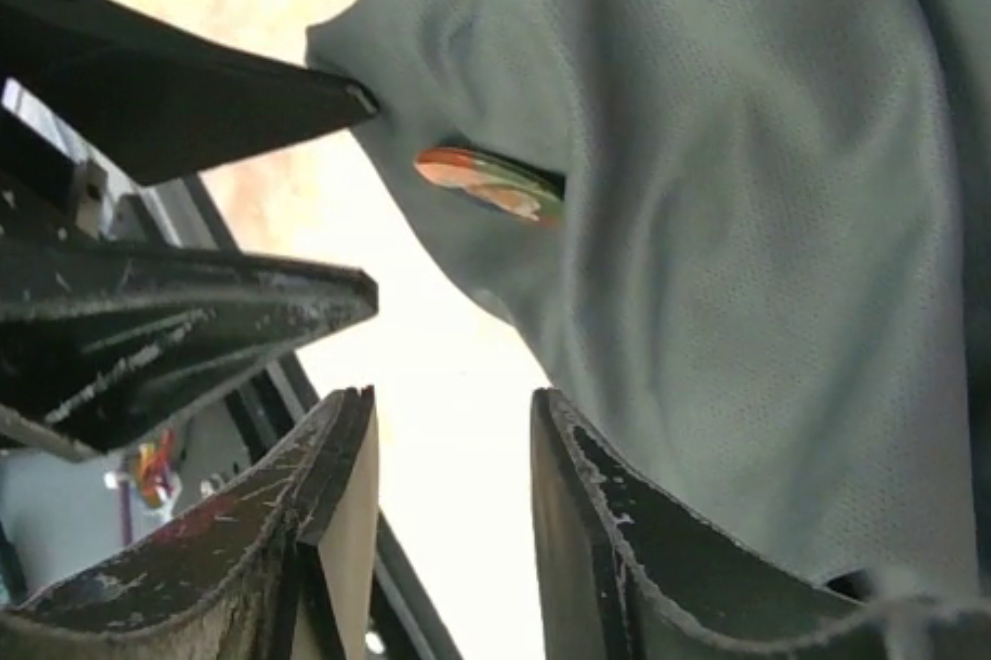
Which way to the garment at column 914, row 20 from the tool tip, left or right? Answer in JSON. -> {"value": "right"}
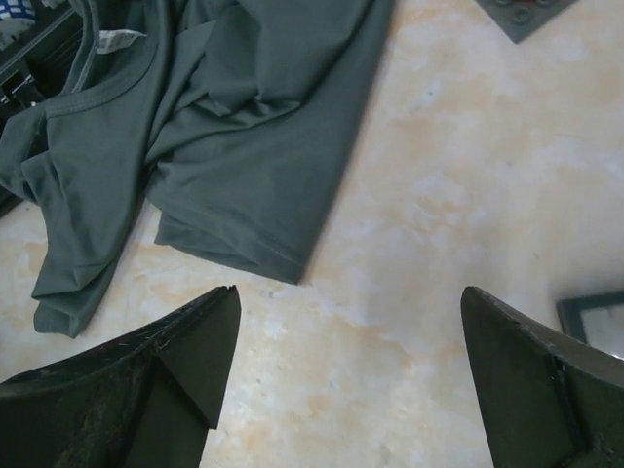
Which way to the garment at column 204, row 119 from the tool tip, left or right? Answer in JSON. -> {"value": "left"}
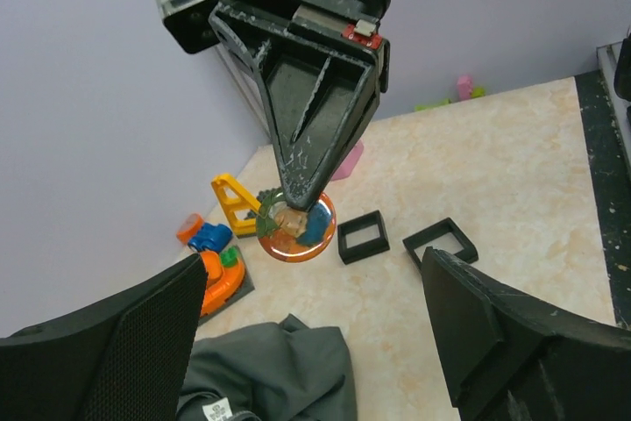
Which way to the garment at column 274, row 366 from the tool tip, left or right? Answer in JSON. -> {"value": "left"}
